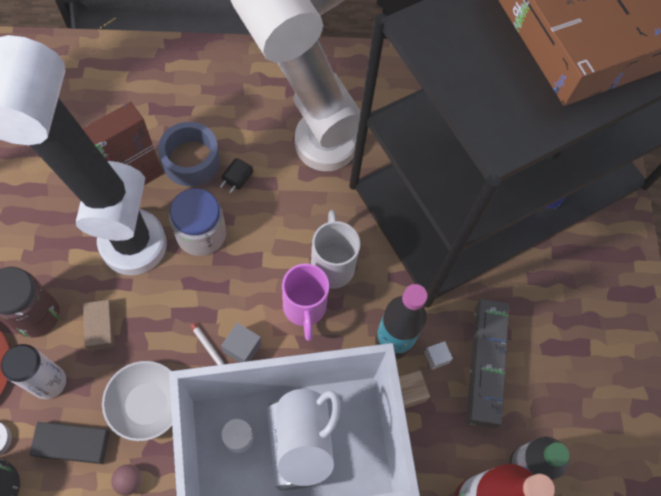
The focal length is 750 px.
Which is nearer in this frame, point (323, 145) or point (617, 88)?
point (617, 88)

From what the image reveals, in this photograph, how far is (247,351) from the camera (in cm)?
113.2

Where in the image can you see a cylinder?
(237, 436)

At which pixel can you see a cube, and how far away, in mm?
[241,344], 1136 mm

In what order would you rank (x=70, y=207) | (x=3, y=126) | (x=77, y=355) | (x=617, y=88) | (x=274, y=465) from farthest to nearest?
1. (x=70, y=207)
2. (x=77, y=355)
3. (x=274, y=465)
4. (x=617, y=88)
5. (x=3, y=126)

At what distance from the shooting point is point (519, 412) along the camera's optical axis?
116.0 centimetres

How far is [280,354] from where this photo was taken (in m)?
1.177

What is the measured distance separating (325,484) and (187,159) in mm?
589

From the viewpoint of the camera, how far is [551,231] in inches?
49.62

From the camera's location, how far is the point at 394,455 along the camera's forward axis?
3.436 ft

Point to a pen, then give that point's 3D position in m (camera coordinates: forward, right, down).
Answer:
(206,344), at (1.167, -0.192, 0.150)

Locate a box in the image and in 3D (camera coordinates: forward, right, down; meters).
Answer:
[126,140], at (1.135, -0.309, -0.162)

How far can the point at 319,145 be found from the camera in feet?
4.148

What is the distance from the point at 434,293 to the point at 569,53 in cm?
45.3

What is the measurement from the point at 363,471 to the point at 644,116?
2.191ft

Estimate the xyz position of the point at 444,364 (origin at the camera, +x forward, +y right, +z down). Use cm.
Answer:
(118.2, 18.0, 18.4)

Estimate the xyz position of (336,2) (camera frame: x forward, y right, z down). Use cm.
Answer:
(99.3, 0.8, -32.4)

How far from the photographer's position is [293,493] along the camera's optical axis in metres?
1.097

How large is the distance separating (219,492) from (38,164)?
2.062ft

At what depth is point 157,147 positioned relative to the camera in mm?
1303

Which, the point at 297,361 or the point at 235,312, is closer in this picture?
the point at 297,361
